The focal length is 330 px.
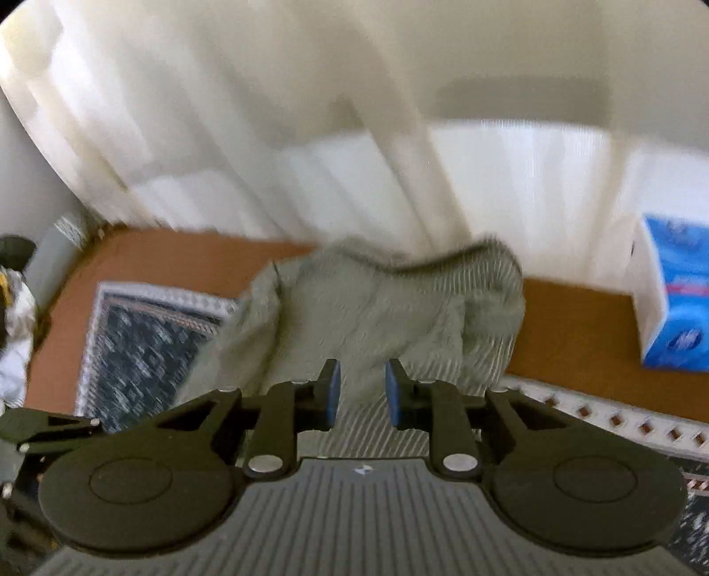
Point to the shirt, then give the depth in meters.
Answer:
[377,310], 0.227 meters

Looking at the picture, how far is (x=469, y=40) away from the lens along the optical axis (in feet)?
0.443

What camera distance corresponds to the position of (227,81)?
0.729ft

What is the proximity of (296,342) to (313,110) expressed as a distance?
0.580 ft

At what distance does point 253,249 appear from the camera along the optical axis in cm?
39.7

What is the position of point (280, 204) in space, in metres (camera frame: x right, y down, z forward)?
(-0.088, -0.099, 0.337)

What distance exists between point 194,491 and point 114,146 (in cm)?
60.1

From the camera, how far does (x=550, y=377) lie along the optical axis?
17.7 cm

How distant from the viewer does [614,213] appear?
0.169 metres

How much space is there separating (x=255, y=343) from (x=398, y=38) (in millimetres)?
224

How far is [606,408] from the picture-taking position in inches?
5.79

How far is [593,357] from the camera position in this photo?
173mm

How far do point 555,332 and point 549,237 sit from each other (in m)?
0.071

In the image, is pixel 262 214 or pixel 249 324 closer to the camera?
pixel 249 324

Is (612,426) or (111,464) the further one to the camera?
(612,426)

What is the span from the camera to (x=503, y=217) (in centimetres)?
22.5

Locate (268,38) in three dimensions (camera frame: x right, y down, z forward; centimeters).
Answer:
(-6.8, -18.6, 17.7)

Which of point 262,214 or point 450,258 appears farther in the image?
point 262,214
